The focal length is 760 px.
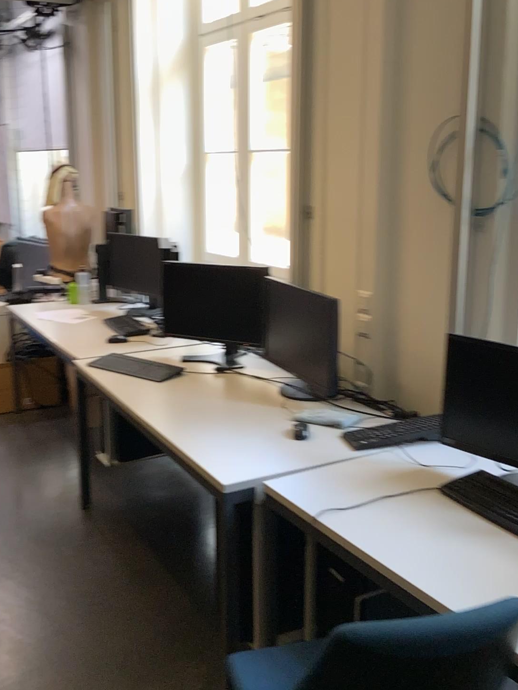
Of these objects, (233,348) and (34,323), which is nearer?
(233,348)

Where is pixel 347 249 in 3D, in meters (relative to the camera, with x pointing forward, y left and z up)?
(3.19, -0.37, 0.41)

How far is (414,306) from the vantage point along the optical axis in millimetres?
2860

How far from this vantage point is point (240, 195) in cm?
362

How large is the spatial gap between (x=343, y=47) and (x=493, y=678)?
241 centimetres

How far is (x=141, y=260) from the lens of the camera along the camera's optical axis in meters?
4.58

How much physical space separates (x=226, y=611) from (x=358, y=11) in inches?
88.8

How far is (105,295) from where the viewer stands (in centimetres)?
475

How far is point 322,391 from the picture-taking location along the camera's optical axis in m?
2.87

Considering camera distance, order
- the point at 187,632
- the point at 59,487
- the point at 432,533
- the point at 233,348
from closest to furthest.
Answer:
the point at 432,533 → the point at 187,632 → the point at 233,348 → the point at 59,487

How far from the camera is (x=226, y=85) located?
4.77 metres

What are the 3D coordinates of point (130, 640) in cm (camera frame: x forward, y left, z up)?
(267, 44, -102)

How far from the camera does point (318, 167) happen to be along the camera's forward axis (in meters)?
3.24

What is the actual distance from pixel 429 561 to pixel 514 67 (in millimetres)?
1573

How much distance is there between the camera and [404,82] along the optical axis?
277cm

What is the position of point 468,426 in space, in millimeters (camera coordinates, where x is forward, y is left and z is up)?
(2254, -616, -240)

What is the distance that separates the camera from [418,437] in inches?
98.9

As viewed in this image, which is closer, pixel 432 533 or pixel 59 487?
pixel 432 533

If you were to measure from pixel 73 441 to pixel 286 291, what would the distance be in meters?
2.06

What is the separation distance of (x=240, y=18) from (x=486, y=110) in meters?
2.58

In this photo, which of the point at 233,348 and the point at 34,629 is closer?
the point at 34,629

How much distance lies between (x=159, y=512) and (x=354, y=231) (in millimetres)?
1605

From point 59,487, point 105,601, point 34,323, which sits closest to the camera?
point 105,601
